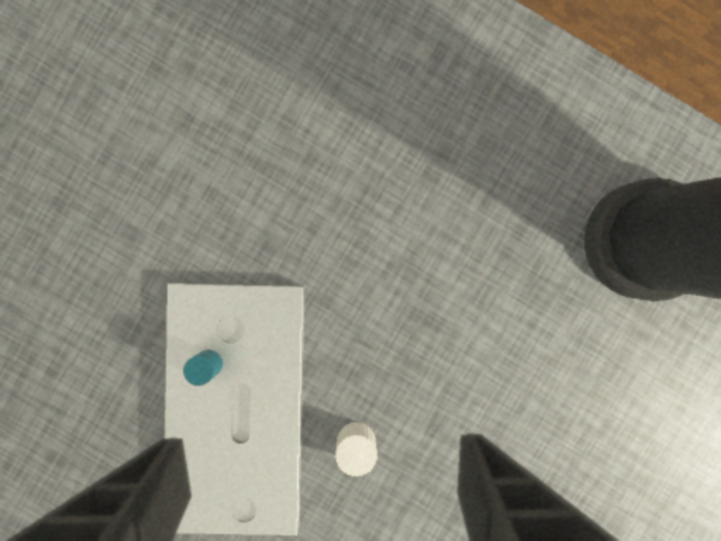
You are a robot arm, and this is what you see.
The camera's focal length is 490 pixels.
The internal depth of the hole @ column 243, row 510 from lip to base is 3mm.
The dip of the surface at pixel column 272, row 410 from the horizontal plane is 0 deg.
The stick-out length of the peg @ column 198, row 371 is 24mm.
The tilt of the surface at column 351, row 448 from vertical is 90 deg.
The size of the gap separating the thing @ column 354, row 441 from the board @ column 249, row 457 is 28mm.
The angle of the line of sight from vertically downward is 1 deg.
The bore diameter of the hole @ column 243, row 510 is 19mm.
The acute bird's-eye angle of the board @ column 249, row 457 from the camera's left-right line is 89 deg.
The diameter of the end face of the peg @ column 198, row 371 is 21mm.
